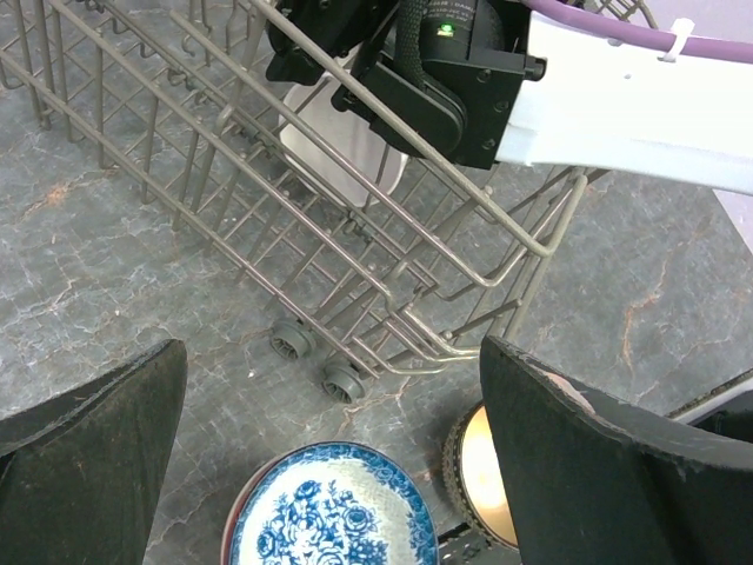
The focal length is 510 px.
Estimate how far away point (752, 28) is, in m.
0.690
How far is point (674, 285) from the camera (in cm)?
61.2
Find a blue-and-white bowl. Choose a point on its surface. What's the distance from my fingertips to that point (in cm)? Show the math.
Where the fingertips would meet: at (330, 348), depth ≈ 14.9 cm
Blue-and-white bowl: at (334, 511), depth ≈ 31.5 cm
Ahead = object depth - fingertip depth = 31.5 - 14.9 = 16.6 cm
Right of the fingertips ≈ 0.0 cm
Down from the fingertips ≈ 12.3 cm
Straight-line distance = √(ahead² + right² + down²) = √(16.6² + 0.0² + 12.3²) = 20.7 cm
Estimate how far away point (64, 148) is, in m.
0.398
